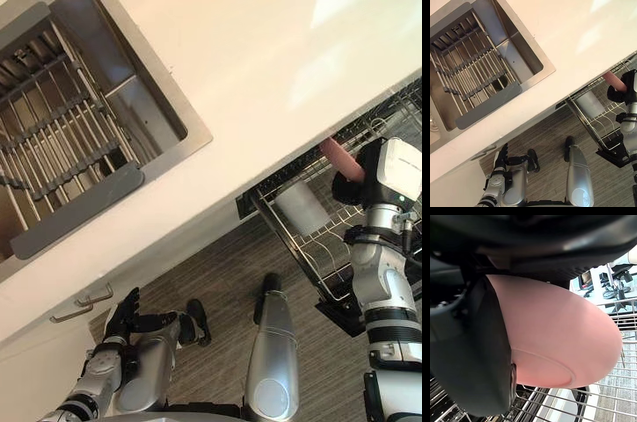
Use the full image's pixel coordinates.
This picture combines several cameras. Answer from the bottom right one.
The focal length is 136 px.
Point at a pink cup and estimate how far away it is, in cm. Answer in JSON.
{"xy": [562, 342], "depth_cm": 8.9}
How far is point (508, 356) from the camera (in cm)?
8.0
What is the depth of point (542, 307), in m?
0.082
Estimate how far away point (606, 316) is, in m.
0.095
